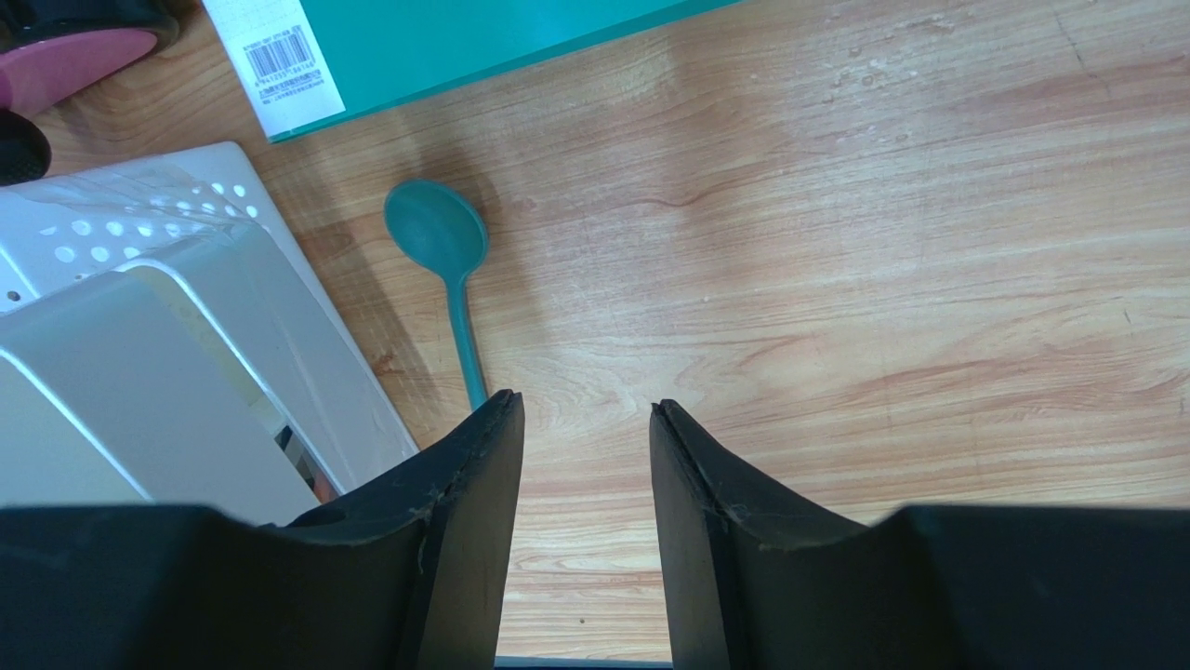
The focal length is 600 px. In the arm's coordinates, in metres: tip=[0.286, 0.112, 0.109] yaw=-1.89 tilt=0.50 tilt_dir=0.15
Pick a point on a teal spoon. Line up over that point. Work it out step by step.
Teal spoon: at (445, 252)
Where the gripper would land: (647, 273)
Offset right in the picture ≈ -0.080 m
Offset up in the picture ≈ 0.005 m
Picture right, in the arm's axes = (cos(yaw), sin(yaw)) = (cos(-1.89), sin(-1.89)) = (-0.314, -0.949)
Picture up, in the arm's axes = (-sin(yaw), cos(yaw)) = (0.949, -0.314)
Move = offset right * picture right + offset up * picture up = -0.080 * (-0.314, -0.949) + 0.005 * (0.949, -0.314) = (0.030, 0.074) m
New position = tip + move = (0.286, 0.112) + (0.030, 0.074) = (0.316, 0.186) m
Length of the move = sqrt(0.030^2 + 0.074^2) = 0.080 m
Lined up before moving (within 0.02 m)? 0.080 >= 0.02, so no
